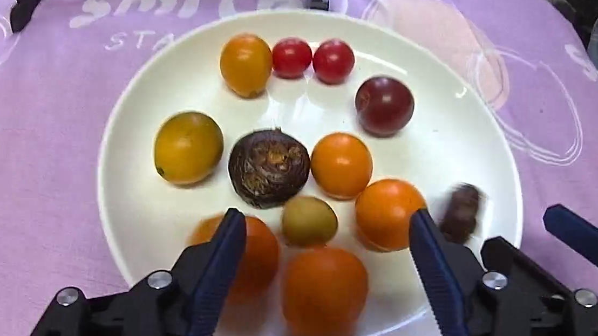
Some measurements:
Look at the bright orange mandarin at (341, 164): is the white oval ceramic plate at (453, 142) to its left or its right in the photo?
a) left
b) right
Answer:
b
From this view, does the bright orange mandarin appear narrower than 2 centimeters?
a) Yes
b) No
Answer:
b
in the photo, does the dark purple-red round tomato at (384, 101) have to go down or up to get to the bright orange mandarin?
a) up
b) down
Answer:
b
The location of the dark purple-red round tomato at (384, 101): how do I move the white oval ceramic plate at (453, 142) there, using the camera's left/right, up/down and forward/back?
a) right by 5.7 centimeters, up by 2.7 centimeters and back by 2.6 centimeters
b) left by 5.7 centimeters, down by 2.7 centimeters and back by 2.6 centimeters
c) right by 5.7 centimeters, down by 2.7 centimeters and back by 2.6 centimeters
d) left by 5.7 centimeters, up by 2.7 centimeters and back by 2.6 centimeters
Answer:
d
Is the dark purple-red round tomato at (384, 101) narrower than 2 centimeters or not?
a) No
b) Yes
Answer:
a
